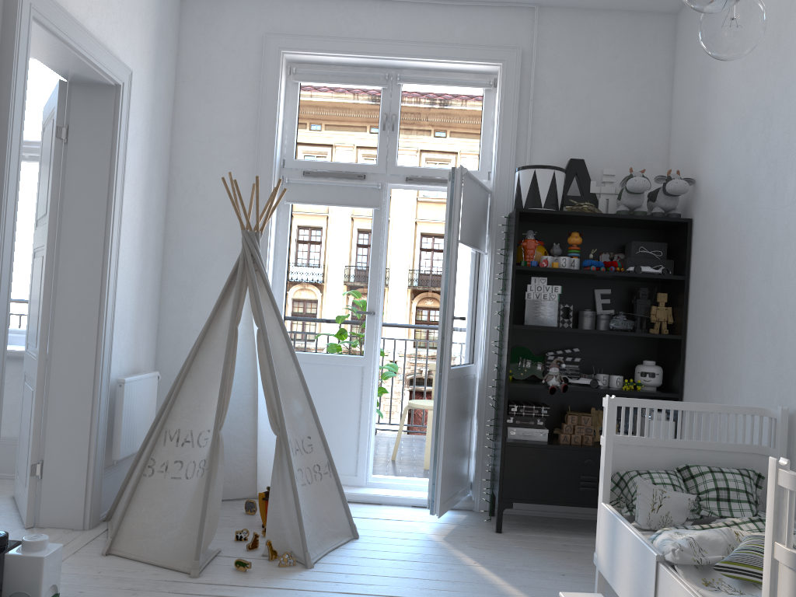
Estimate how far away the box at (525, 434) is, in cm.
372.8
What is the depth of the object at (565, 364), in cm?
381.0
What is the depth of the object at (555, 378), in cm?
354.5
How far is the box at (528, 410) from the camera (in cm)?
373.2
